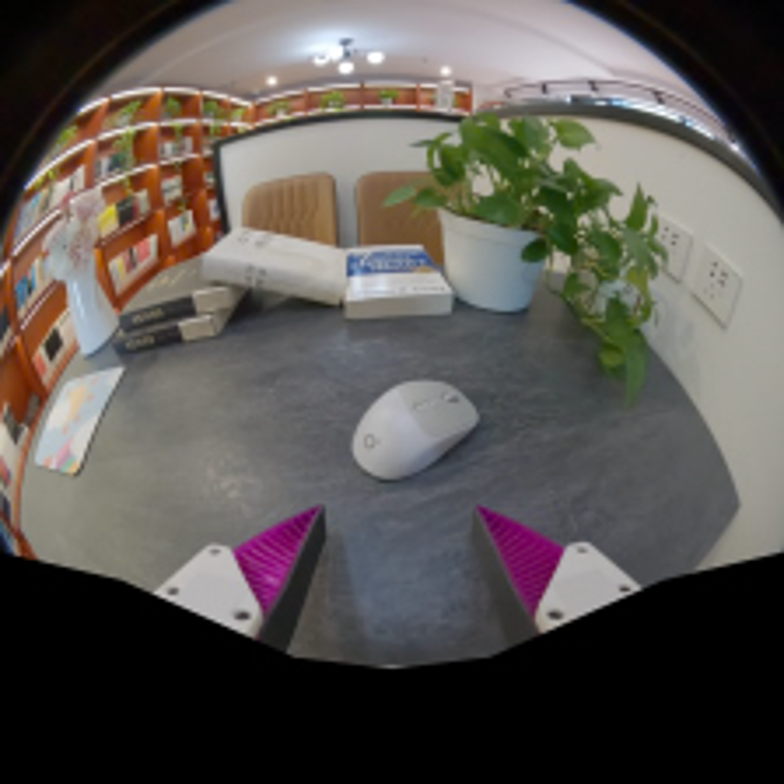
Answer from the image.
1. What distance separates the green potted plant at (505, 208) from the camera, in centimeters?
~24.2cm.
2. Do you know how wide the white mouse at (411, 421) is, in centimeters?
~6.0cm.
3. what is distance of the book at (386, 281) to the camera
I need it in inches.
~15.8in.
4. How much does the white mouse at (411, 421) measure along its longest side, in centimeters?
~10.0cm.
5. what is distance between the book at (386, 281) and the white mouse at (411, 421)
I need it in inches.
~10.0in.
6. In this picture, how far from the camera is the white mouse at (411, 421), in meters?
~0.218m.
